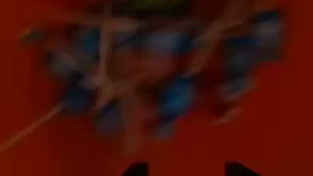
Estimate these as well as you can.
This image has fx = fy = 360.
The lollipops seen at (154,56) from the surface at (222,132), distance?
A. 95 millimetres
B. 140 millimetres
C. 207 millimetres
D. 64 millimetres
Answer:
D
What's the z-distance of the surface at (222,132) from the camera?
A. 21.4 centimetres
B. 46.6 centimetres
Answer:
A
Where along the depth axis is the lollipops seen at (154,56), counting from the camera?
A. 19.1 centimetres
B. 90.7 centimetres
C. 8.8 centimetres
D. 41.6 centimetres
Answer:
A
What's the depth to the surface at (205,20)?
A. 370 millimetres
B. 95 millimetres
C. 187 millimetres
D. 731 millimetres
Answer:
C
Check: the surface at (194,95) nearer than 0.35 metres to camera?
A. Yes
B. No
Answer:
A
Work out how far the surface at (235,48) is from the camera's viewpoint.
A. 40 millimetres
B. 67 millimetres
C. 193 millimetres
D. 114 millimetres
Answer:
C
